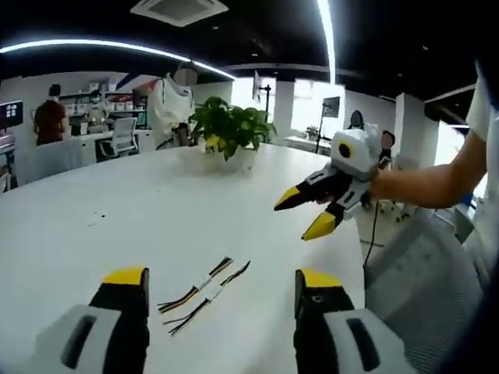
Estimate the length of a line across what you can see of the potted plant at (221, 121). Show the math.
True span ≈ 32.0 cm
Edges: (199, 106), (258, 148)
Span in pixels = √((258 − 199)² + (148 − 106)²) = 72 px
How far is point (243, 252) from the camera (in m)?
0.341
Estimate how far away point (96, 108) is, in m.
3.255
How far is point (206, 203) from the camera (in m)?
0.532
